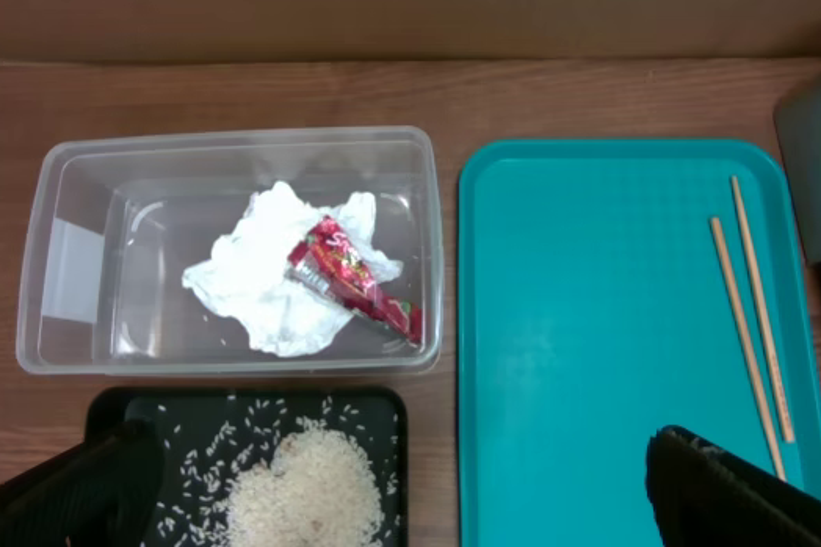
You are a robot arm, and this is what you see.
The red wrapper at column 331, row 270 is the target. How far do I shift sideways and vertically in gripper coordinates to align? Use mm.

Left by 64 mm, then down by 119 mm.

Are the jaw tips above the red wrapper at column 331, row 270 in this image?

No.

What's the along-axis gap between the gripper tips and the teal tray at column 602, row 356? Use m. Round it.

0.30 m.

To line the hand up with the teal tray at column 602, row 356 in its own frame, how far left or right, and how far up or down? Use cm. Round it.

Right by 17 cm, then down by 20 cm.

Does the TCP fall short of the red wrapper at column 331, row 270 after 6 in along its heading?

Yes.

